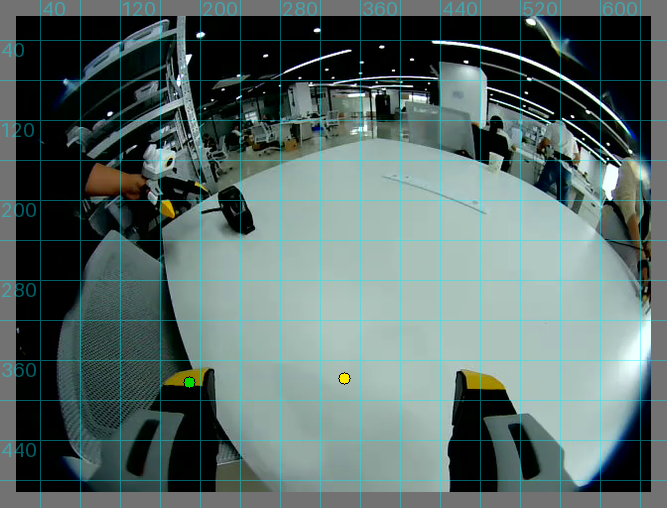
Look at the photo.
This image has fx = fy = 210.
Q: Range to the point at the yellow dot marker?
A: 18.3 centimeters
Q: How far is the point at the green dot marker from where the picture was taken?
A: 7.7 centimeters
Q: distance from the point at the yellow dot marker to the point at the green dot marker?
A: 14.3 centimeters
